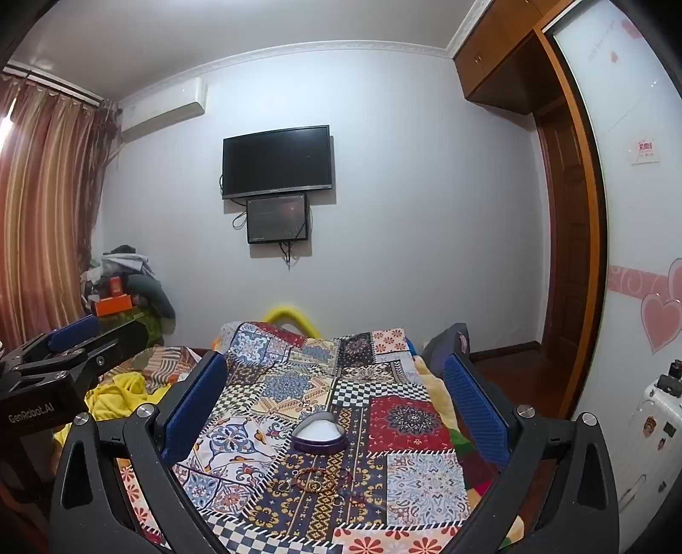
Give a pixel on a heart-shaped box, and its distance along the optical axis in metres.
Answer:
[320,435], 0.430 metres

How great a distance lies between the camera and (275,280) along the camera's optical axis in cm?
171.5

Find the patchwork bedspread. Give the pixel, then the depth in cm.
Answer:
(409, 477), 30.5 cm

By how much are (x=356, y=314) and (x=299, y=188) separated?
0.886 metres

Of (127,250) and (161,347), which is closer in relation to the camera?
(161,347)

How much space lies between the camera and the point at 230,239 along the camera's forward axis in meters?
1.679

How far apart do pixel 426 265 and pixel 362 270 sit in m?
0.433

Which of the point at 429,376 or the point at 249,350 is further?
the point at 249,350

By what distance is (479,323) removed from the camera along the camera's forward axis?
1.737 m

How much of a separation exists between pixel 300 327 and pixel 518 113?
97.84 inches

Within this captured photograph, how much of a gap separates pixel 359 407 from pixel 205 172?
179.0cm

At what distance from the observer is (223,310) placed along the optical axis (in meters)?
1.753

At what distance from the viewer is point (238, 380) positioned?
73.2 centimetres

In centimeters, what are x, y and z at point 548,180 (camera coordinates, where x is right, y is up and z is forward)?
(170.0, 79.9, 144.0)

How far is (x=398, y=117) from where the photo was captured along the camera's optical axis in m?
1.525

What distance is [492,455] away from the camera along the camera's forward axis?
63mm

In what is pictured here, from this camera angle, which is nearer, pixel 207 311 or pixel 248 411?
pixel 248 411

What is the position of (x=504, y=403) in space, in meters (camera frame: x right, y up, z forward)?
(0.061, -0.043, 0.072)

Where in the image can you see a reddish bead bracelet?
[314,484]

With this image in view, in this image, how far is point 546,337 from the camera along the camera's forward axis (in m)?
1.601
